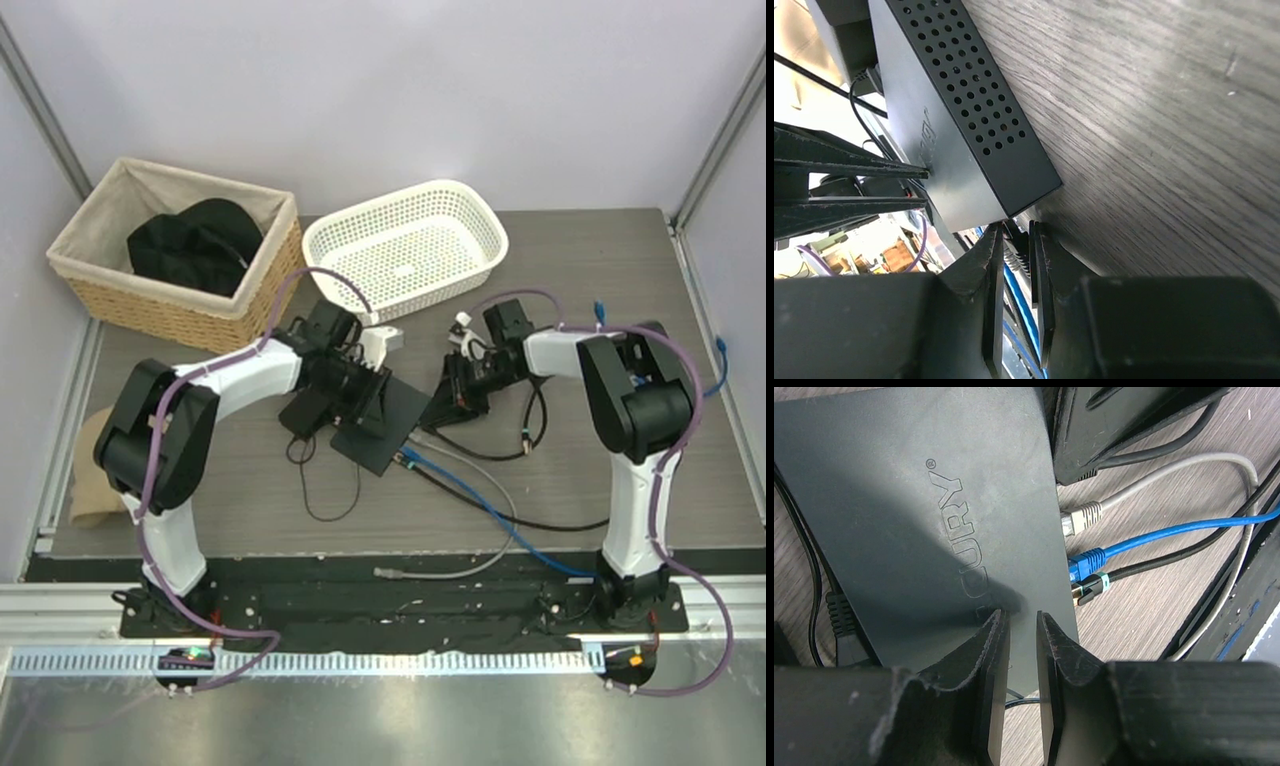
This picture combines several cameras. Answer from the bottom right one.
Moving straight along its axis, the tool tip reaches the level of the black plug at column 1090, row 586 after 26 millimeters.
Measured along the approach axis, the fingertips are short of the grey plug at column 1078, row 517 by 42 millimeters.
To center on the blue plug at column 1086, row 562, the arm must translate right.
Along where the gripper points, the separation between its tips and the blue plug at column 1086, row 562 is 37 millimeters.
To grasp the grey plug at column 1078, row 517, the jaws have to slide right.
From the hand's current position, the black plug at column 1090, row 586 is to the right.
